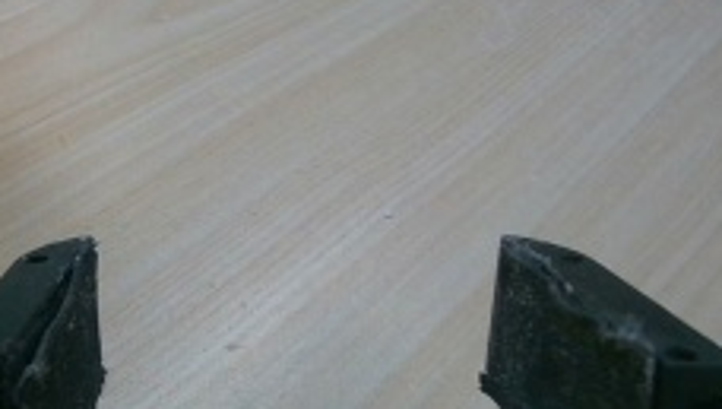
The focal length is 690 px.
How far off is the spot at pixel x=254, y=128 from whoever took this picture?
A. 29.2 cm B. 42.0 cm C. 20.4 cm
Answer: C. 20.4 cm
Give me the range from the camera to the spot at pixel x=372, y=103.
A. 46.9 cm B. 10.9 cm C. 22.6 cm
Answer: C. 22.6 cm
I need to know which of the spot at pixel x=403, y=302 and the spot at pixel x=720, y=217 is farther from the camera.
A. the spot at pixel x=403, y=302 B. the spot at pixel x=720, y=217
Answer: B. the spot at pixel x=720, y=217
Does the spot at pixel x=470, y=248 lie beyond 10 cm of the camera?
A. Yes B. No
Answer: A. Yes
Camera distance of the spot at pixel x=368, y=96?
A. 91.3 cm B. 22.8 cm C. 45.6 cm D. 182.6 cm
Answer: B. 22.8 cm
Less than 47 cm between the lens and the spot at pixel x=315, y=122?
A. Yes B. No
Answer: A. Yes
